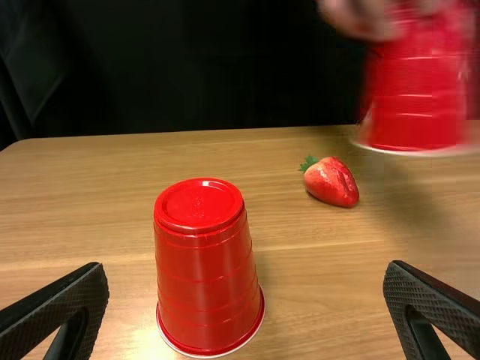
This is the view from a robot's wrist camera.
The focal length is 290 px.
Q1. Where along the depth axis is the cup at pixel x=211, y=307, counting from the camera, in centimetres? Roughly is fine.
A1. 20

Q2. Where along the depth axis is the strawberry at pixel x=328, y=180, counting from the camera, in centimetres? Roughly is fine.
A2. 37

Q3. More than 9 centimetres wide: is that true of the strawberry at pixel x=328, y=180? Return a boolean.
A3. false

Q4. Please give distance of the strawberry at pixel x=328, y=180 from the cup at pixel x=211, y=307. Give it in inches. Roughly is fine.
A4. 9

